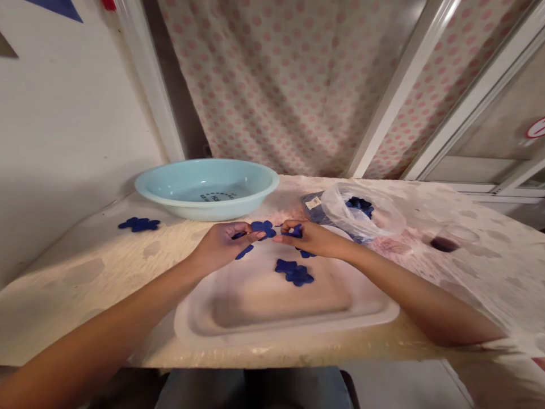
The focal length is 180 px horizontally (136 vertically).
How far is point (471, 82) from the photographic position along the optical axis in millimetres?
607

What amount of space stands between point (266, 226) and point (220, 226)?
0.072 meters

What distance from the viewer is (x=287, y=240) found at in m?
0.273

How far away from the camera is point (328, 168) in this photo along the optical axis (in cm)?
90.2

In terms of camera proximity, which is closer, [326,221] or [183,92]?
[326,221]

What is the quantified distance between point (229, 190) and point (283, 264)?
1.250 ft

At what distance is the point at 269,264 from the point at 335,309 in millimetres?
140

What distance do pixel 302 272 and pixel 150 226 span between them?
1.225 feet

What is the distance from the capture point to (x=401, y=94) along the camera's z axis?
0.570 m

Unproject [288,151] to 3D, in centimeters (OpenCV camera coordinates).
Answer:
(7.7, -33.3, 83.6)

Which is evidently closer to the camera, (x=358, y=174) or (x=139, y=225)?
(x=139, y=225)

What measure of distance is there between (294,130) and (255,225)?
0.685 m

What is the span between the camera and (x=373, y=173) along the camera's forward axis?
0.945 m

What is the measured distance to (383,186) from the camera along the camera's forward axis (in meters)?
0.725

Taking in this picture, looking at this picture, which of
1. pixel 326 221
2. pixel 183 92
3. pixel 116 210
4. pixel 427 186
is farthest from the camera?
pixel 427 186

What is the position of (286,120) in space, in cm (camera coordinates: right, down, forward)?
(6.0, -46.0, 73.3)

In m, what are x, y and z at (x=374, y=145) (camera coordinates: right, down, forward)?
(0.402, -0.310, 0.697)

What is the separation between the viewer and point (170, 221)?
0.449 metres

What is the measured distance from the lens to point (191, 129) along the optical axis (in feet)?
2.504

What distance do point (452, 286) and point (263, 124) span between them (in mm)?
844

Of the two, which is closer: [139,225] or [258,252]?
[258,252]

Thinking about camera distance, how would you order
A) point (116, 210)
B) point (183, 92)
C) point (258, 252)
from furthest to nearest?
point (183, 92), point (116, 210), point (258, 252)

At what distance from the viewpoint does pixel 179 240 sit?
0.395 meters
